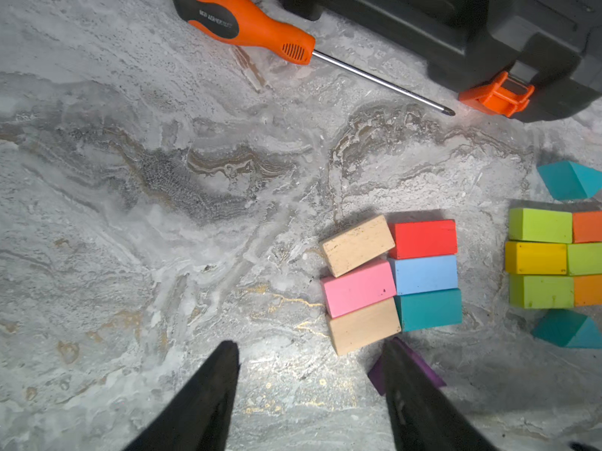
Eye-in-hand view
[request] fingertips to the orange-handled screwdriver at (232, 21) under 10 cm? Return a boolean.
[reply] False
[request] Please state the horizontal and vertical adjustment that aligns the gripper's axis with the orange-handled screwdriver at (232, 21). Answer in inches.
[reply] 2.3 in left / 4.8 in up.
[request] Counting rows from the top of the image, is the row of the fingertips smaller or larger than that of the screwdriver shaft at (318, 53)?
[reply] Larger.
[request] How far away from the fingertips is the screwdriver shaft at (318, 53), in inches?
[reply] ~8.7 in.
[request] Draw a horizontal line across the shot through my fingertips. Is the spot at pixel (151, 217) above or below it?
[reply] Above.
